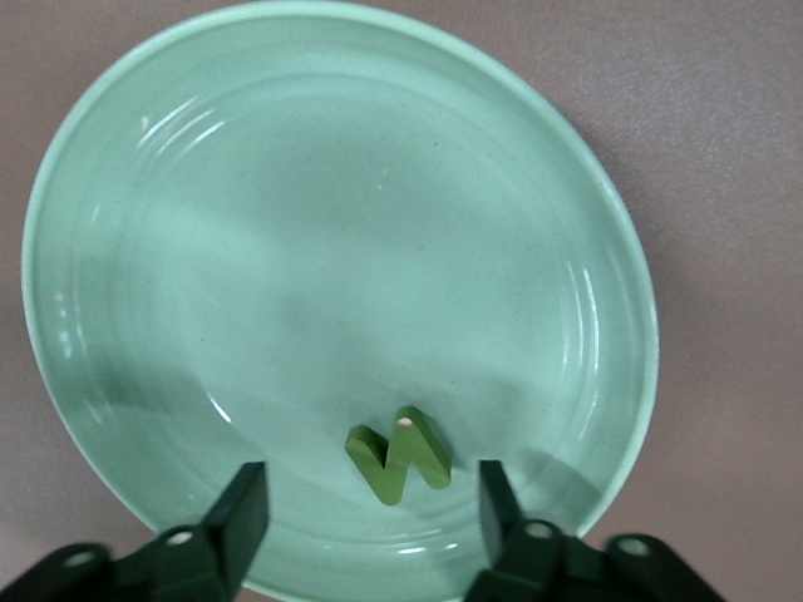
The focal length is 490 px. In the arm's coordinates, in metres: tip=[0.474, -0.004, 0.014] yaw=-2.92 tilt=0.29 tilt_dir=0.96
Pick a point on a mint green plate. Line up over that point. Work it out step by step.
Mint green plate: at (310, 220)
Spot straight below the gripper: (379, 463)
Error right in the picture ≈ -0.023 m
Error up in the picture ≈ 0.085 m
Picture right, in the arm's axes = (cos(yaw), sin(yaw)) = (cos(-2.92), sin(-2.92)) = (-0.976, -0.220)
Picture up, in the arm's axes = (-sin(yaw), cos(yaw)) = (0.220, -0.976)
Move = error right * picture right + error up * picture up = -0.023 * (-0.976, -0.220) + 0.085 * (0.220, -0.976) = (0.041, -0.078) m
New position = tip + move = (0.474, -0.004) + (0.041, -0.078) = (0.515, -0.082) m
Length of the move = sqrt(0.041^2 + (-0.078)^2) = 0.088 m
Lined up before the move (within 0.02 m)? 0.088 >= 0.02, so no
